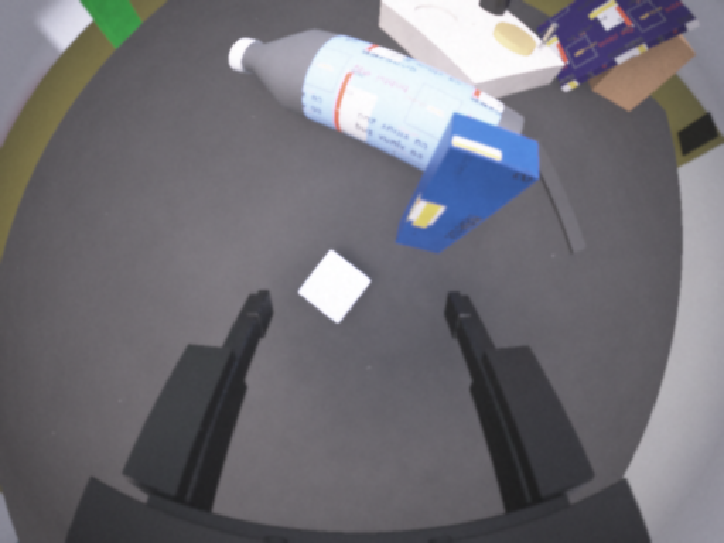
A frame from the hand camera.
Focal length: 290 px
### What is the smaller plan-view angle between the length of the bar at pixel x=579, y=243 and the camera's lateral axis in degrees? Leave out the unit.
72

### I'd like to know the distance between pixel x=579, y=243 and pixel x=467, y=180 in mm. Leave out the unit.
179

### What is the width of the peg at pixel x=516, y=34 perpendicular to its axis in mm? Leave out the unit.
44

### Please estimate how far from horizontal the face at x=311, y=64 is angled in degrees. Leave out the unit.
32

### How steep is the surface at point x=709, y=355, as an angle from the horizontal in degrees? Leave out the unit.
90

